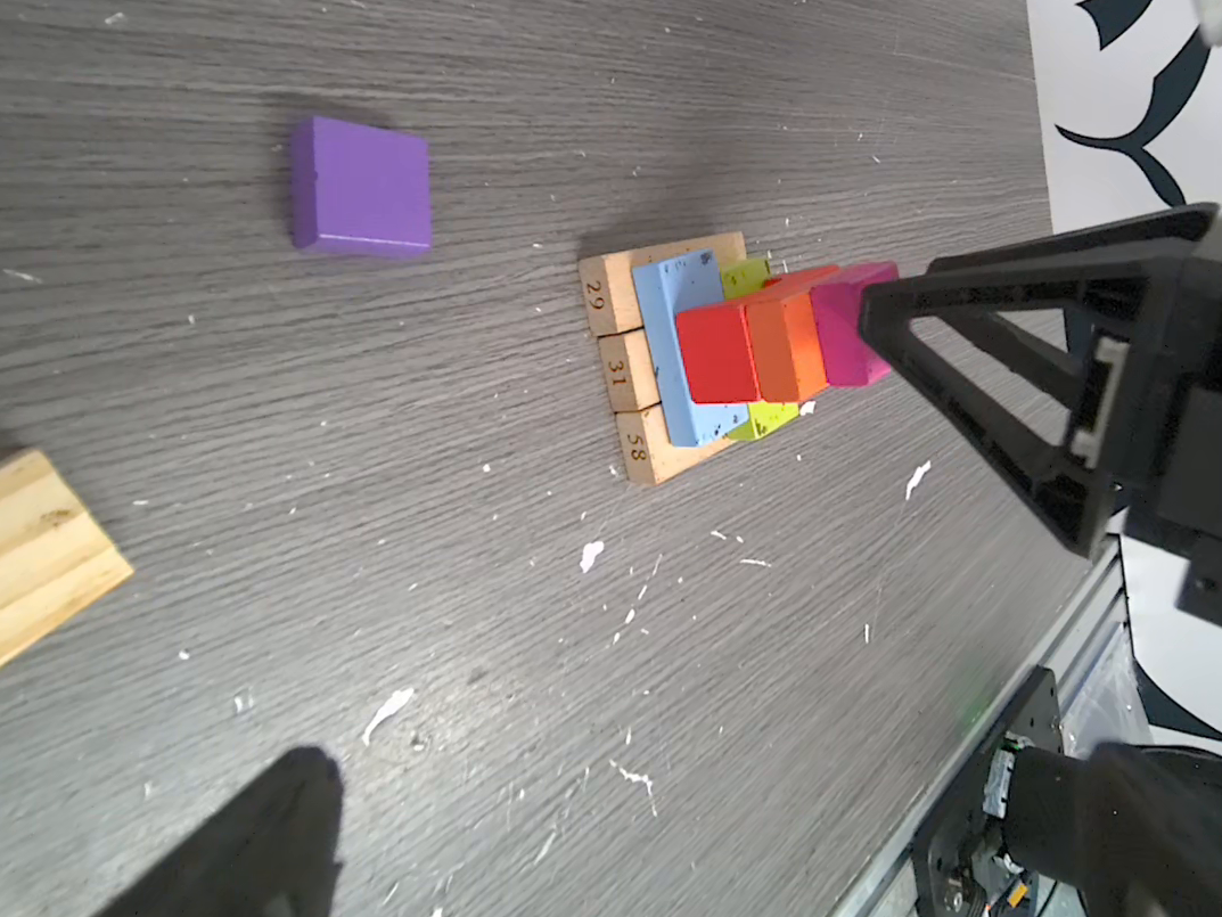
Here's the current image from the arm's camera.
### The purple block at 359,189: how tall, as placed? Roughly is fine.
I'd say 15 mm.

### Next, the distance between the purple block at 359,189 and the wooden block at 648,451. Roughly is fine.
Estimated: 120 mm.

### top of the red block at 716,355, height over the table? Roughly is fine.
Its top is 55 mm up.

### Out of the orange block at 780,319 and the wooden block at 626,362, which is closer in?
The orange block, it seems.

